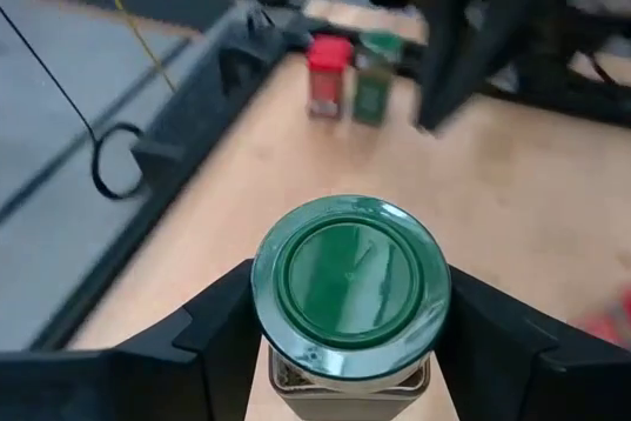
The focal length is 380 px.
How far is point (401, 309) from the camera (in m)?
0.08
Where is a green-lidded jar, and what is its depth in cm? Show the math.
Pixel: (351, 274)
Endpoints: (259, 247), (437, 336)
Apparent span = √((437 - 259)² + (336 - 247)²) = 199 px
Real span ≈ 4.3 cm
Distance = focal length × real span / apparent span = 380 × 4.3 / 199 = 8.2 cm
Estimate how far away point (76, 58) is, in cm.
203.0
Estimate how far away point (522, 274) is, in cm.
36.9
